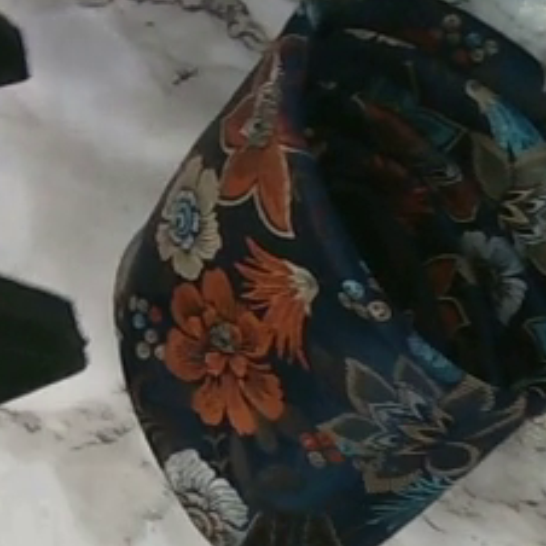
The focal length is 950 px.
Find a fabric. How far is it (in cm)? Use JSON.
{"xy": [462, 276], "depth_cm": 18.9}
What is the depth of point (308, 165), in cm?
14.8
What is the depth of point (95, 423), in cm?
27.9
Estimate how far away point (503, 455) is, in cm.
21.8
